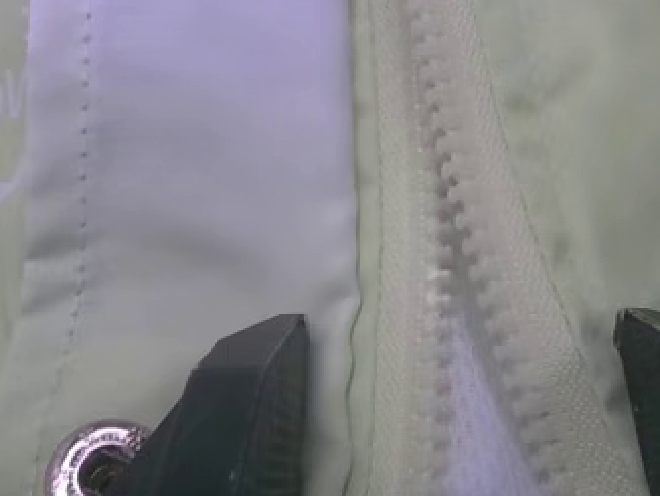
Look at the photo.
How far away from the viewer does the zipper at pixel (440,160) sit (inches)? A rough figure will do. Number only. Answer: 4
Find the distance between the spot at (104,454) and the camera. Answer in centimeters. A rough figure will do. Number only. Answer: 9
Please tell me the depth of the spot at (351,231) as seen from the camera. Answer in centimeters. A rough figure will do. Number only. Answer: 11
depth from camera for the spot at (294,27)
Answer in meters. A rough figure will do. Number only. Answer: 0.12
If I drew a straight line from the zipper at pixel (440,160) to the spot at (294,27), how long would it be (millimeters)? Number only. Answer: 31
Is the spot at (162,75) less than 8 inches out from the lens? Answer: yes
